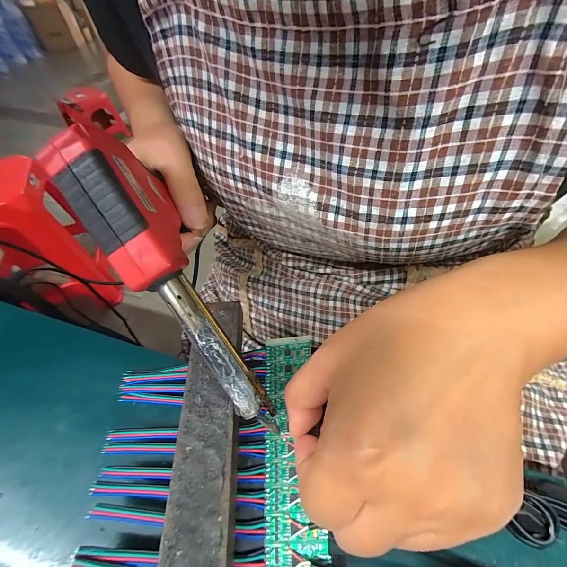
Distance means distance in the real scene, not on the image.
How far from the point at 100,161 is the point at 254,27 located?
9.6cm

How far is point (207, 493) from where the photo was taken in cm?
14.2

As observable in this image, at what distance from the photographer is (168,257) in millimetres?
137

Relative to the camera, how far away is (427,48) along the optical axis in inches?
4.16

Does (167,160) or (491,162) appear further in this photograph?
(167,160)

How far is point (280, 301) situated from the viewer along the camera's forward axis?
259 mm

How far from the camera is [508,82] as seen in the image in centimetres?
10.7

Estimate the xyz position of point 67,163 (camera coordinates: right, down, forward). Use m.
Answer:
(-0.099, -0.055, 0.129)

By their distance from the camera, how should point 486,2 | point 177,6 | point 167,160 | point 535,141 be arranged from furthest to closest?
point 167,160
point 177,6
point 535,141
point 486,2

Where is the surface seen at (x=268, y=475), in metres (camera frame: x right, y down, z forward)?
(-0.009, 0.110, 0.162)

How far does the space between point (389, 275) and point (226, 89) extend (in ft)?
0.56

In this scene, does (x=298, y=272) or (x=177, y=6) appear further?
(x=298, y=272)

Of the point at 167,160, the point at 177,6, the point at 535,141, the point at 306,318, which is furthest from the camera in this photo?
the point at 306,318

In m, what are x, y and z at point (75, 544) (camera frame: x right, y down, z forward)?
(-0.115, 0.144, 0.157)

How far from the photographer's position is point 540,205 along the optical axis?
132mm

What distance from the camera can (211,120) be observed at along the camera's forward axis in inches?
6.65

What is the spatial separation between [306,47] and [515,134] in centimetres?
9.7

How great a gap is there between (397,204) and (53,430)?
0.852ft

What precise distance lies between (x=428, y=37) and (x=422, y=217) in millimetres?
71

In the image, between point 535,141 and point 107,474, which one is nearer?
point 535,141

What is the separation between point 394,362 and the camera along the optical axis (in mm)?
108

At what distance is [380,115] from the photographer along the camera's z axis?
0.13m

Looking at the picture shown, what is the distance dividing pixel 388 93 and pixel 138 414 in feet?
0.79
